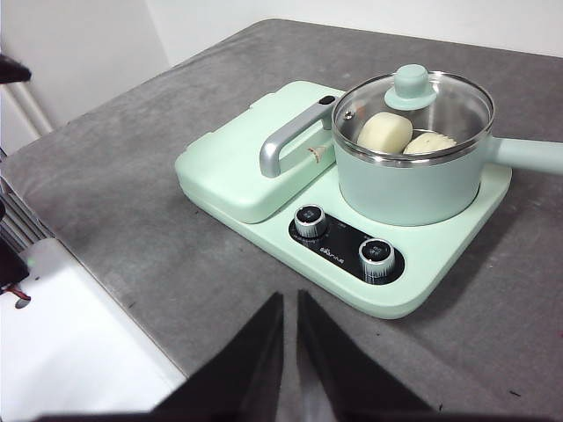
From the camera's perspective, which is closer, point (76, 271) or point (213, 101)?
point (76, 271)

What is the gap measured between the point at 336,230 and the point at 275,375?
0.327 metres

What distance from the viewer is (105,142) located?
76.2 centimetres

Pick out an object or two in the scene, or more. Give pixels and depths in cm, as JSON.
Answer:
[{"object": "steamer", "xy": [413, 175], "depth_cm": 36.4}]

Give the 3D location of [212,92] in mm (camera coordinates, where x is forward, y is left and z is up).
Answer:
(844, 162, 249)

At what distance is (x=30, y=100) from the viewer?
52.80 inches

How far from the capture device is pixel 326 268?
0.391 metres

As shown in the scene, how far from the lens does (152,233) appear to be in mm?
555

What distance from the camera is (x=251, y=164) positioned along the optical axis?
0.484 meters

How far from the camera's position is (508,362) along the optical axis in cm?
35.1

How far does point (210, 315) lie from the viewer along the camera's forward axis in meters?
0.442

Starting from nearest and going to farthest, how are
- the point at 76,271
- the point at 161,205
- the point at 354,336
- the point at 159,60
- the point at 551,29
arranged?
the point at 354,336 → the point at 76,271 → the point at 161,205 → the point at 551,29 → the point at 159,60

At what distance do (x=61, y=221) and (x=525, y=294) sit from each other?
0.625 m

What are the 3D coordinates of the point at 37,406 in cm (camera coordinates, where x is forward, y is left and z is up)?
(39.9, 25.4, -19.9)

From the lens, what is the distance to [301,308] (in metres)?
0.114

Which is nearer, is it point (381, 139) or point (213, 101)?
point (381, 139)

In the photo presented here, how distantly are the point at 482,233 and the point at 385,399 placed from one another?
43.8 cm

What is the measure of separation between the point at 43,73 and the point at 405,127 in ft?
4.469
